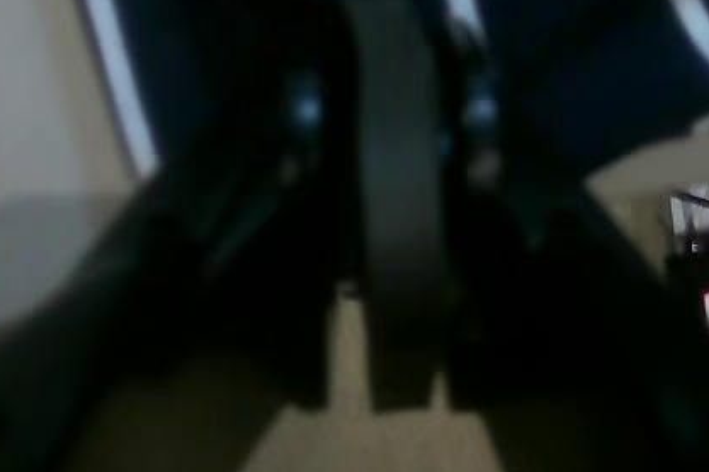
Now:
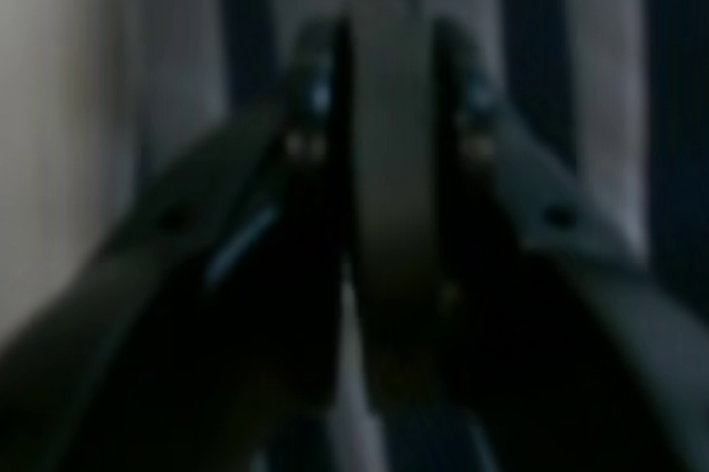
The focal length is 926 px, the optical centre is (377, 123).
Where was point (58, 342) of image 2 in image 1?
on the gripper
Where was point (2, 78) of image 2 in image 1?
out of view
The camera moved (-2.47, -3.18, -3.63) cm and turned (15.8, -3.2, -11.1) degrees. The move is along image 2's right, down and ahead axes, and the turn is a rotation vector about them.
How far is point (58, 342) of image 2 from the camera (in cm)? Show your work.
In image 1: it moves with the camera, so can't triangulate
Depth ≈ 6.9 cm
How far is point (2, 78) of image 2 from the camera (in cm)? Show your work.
In image 1: out of view, so can't triangulate
Depth ≈ 17.9 cm
